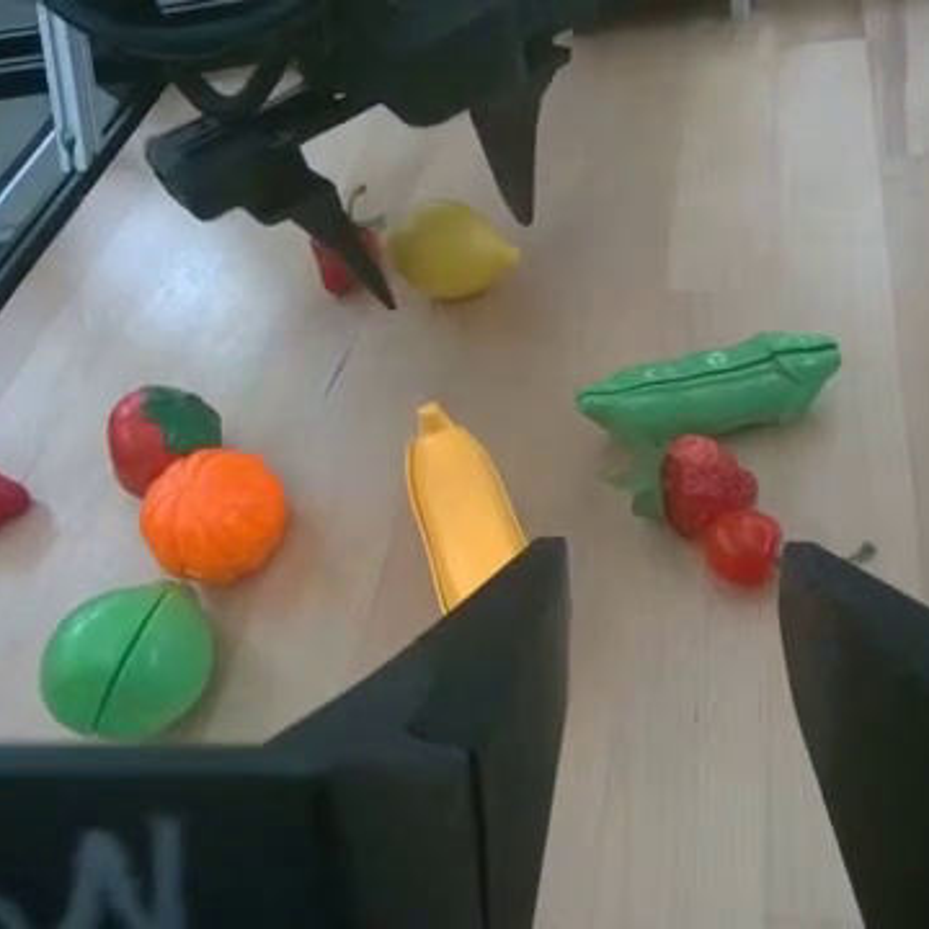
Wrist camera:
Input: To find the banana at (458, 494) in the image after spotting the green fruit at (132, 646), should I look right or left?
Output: right
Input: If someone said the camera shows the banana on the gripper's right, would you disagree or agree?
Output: disagree
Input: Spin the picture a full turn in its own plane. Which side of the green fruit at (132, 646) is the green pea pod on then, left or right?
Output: right
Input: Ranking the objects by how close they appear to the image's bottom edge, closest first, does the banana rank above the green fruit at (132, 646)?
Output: no
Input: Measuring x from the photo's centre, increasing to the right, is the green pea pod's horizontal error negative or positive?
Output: positive
